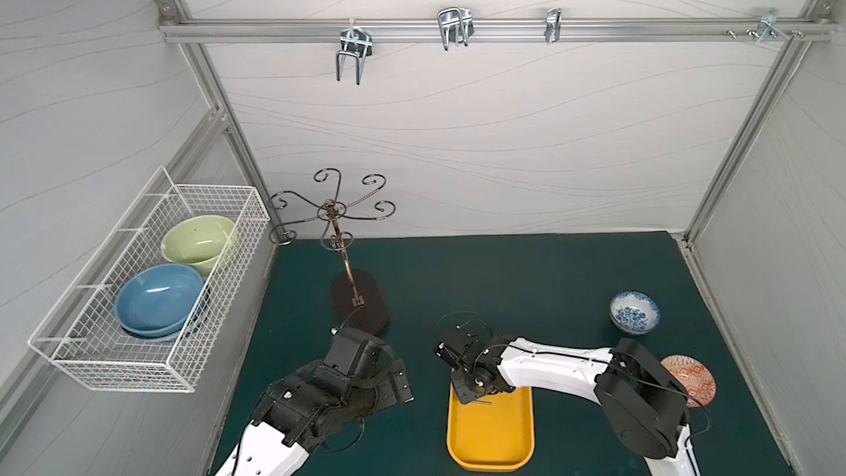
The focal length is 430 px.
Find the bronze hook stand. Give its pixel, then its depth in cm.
(359, 302), 107.2 cm
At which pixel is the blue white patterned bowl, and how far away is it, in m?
(635, 313), 1.058 m
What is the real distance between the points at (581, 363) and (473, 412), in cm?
40.2
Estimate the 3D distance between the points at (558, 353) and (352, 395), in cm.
28.9
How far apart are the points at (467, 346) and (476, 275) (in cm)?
44.6
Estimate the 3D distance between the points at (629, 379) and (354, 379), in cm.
36.8
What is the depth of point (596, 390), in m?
0.522
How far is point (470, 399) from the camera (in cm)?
83.8
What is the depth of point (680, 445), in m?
0.563
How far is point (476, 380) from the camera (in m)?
0.693
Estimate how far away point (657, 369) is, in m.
0.550
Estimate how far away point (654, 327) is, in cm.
99.4
